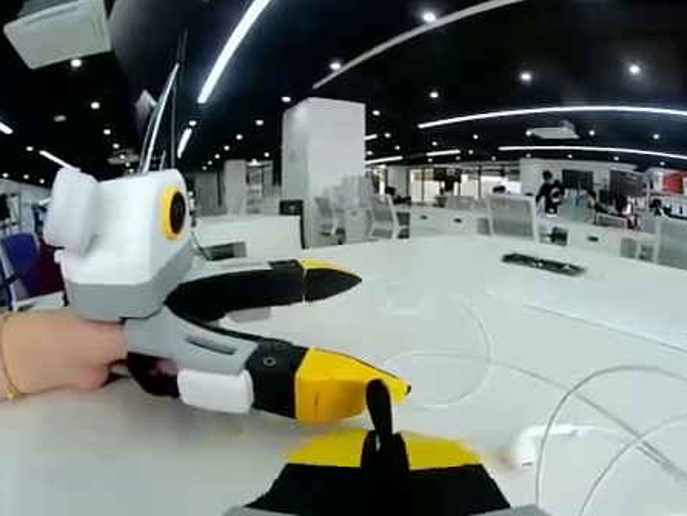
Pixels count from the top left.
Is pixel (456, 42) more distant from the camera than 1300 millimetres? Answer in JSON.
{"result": true}
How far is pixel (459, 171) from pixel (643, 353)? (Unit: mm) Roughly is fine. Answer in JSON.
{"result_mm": 5451}
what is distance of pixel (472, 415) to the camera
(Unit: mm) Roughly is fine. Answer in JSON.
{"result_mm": 139}
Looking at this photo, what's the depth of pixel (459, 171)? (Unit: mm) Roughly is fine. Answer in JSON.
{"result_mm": 5111}
